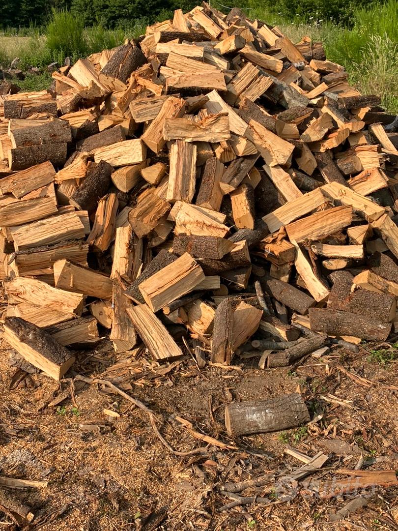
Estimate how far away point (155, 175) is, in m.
4.49
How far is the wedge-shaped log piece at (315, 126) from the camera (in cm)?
507.4
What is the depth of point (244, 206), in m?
4.33
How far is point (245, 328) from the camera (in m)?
3.81
